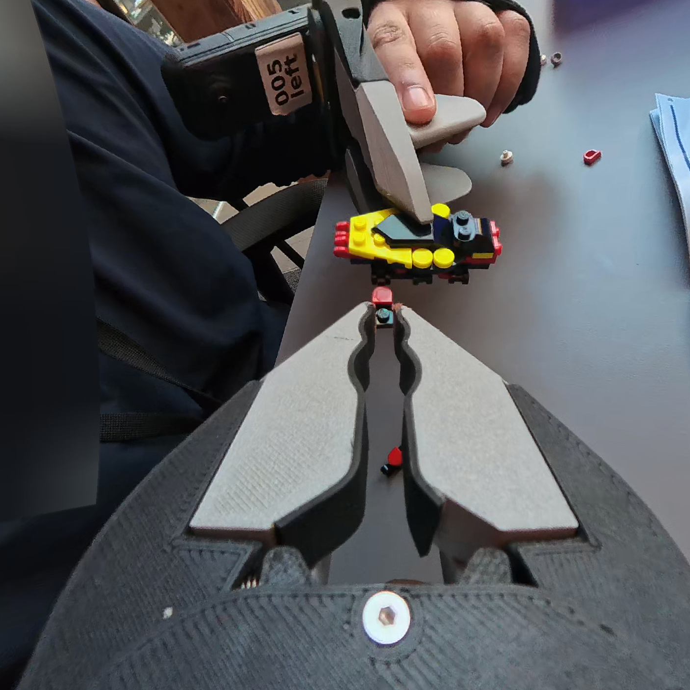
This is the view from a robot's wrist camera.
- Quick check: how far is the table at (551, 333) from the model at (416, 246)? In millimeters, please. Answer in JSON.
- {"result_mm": 88}
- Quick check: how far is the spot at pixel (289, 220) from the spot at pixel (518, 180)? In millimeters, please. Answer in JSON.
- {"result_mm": 314}
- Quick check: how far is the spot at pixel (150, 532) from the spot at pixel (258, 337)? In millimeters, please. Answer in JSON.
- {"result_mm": 309}
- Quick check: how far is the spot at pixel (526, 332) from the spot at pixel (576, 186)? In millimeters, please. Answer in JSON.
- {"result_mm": 100}
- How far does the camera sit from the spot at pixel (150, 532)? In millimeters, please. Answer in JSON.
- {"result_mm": 67}
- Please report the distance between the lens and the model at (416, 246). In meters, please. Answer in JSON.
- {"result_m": 0.151}
